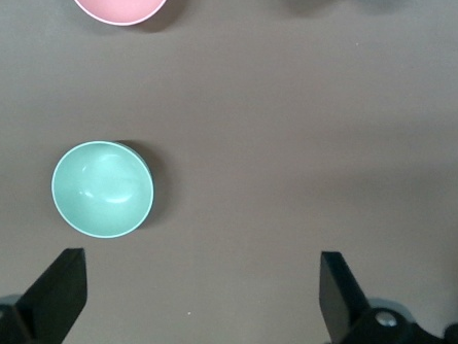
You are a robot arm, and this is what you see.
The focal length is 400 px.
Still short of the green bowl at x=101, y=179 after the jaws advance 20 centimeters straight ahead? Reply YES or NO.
YES
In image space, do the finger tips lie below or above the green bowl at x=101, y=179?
below
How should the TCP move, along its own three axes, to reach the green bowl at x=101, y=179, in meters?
left 0.174 meters, down 0.080 meters, forward 0.401 meters
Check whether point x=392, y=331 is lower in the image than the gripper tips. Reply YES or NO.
YES
